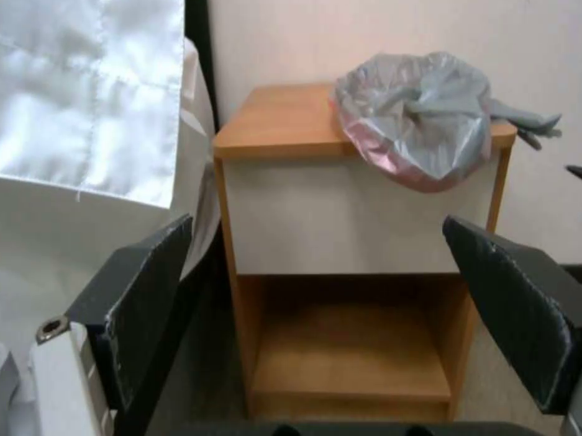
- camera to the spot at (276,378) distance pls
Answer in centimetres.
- Roughly 59.2 centimetres.
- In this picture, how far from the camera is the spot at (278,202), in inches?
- Roughly 16.9 inches.
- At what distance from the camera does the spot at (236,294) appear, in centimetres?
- Roughly 50.5 centimetres.
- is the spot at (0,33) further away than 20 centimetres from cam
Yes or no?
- No.
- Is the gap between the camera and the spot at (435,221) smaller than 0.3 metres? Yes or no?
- No.
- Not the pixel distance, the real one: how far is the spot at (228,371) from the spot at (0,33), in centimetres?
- Roughly 63.6 centimetres.
